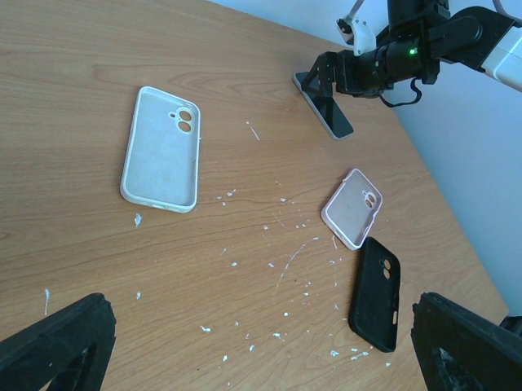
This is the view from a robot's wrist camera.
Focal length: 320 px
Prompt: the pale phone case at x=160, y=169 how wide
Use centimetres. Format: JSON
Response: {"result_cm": 7.8}

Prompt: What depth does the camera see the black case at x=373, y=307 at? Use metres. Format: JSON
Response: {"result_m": 0.424}

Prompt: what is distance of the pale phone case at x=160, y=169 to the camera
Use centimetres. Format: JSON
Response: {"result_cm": 33.9}

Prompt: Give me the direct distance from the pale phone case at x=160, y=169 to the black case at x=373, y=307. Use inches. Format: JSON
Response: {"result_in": 12.8}

